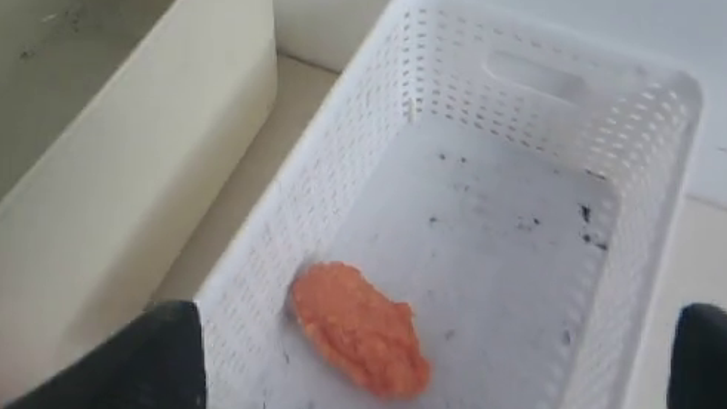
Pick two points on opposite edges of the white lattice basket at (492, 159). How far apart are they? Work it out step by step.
Actual span: about 14.4 cm
Edges: (243, 229), (637, 337)
Span in pixels = sqrt((637 - 243)^2 + (337 - 229)^2) = 409 px
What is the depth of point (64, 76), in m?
0.401
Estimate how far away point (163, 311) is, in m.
0.109
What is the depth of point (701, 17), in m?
0.300
